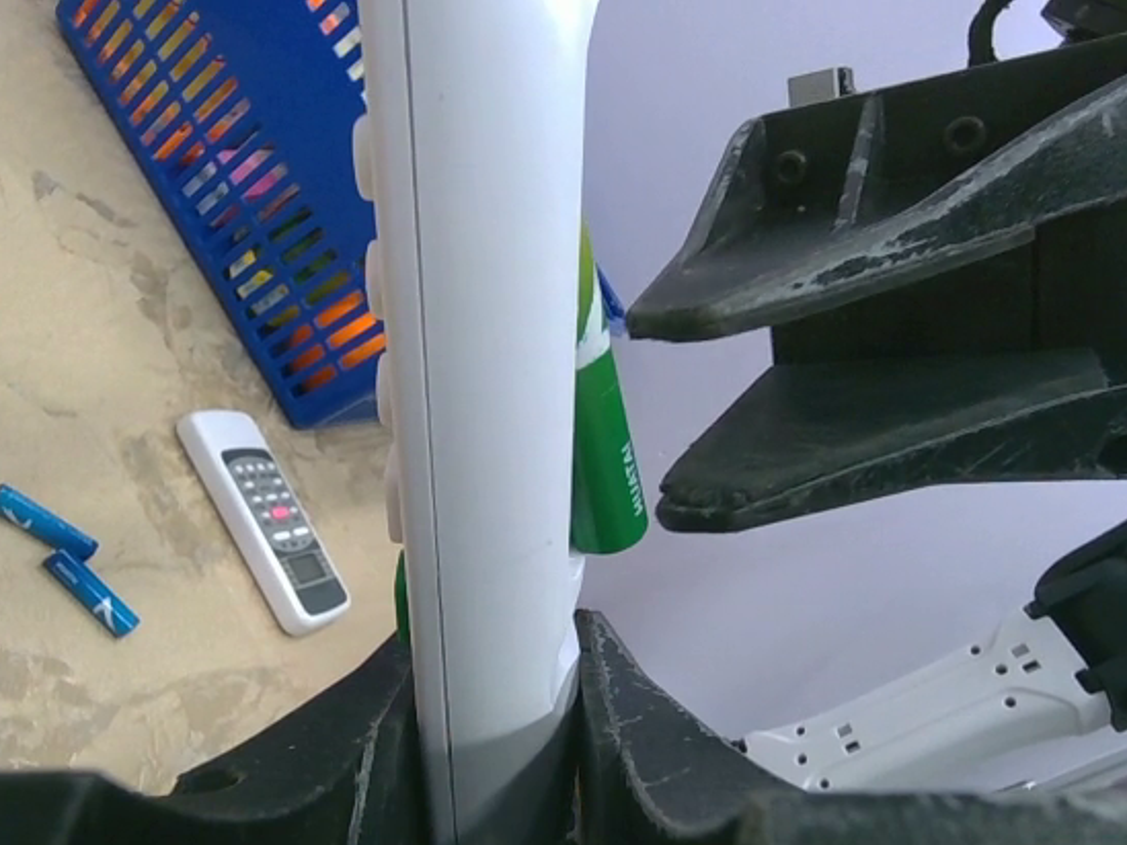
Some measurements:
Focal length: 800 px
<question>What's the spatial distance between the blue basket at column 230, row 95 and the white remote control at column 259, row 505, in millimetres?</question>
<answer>Just about 269 mm.</answer>
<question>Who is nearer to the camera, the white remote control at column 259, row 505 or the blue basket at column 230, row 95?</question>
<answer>That's the white remote control.</answer>
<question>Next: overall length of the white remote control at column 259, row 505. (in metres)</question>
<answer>Somewhere around 0.13 m.</answer>
